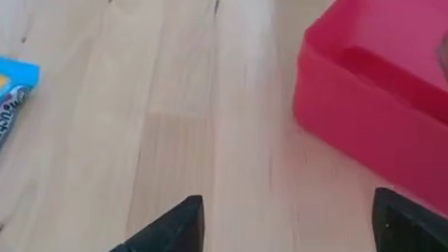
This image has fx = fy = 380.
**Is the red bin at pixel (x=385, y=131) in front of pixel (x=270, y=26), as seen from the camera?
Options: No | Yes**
Yes

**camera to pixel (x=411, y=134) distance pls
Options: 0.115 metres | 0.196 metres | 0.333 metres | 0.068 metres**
0.196 metres

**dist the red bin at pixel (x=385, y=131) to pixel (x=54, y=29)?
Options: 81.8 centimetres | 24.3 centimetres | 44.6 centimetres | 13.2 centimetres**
24.3 centimetres

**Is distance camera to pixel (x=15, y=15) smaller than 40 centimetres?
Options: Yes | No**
Yes

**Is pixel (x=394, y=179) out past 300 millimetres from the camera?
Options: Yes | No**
No

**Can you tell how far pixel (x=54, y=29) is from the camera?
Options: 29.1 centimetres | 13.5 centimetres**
29.1 centimetres

